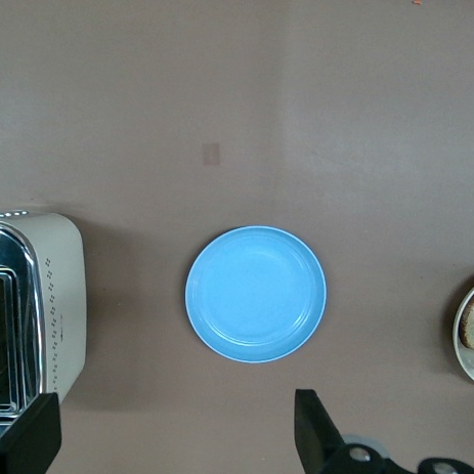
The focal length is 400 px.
Does the blue plate measure less than 0.25 m from side to side? -> Yes.
Not the pixel distance, the real one: how far is the toaster at [7, 265] from the blue plate at [255, 287] (m)? Round it. -> Just about 0.33 m.
I want to know how far the blue plate is from the camera. (Unit: m) Round it. -> Approximately 0.57 m.
